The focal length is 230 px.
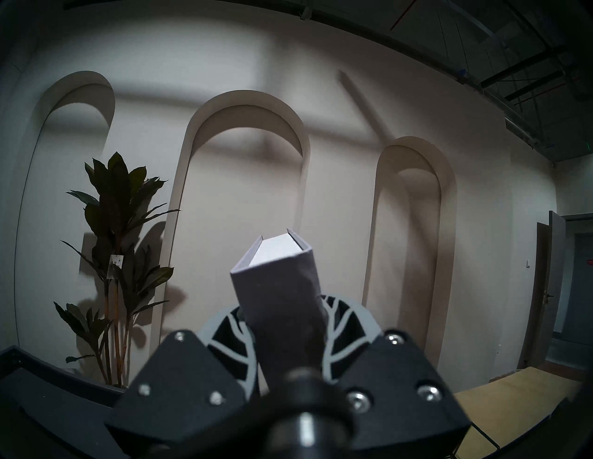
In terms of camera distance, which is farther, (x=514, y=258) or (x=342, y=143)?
(x=514, y=258)

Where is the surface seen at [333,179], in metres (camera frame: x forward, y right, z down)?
(1.509, 0.246, -0.338)

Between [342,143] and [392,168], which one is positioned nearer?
[342,143]

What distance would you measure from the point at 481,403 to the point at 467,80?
2.742m

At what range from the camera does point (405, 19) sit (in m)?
2.851

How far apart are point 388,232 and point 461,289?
0.766 m

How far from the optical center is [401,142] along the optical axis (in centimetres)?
178.6

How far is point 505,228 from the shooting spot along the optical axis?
1.891m

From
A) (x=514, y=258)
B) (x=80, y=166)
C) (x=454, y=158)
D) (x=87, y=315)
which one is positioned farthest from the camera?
(x=514, y=258)

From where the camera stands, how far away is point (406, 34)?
3.042 metres

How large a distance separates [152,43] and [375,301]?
2.519 meters

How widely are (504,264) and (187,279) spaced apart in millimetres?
2720

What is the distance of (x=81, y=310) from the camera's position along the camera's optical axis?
1120 mm

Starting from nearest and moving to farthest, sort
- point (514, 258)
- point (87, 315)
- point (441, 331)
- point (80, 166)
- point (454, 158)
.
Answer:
1. point (87, 315)
2. point (80, 166)
3. point (441, 331)
4. point (454, 158)
5. point (514, 258)

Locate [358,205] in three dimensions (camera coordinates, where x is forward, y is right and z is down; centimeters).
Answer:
(154.0, 42.6, -16.5)

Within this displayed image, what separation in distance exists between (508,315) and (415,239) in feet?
5.583

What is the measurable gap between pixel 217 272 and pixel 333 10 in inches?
89.34

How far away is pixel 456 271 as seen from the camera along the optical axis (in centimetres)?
170.0

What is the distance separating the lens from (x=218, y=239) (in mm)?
1509

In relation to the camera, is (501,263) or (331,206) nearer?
(331,206)

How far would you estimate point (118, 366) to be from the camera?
106.1 cm

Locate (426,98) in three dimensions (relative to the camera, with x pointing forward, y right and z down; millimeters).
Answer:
(1758, 1112, -1123)

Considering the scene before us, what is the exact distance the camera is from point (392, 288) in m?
1.779
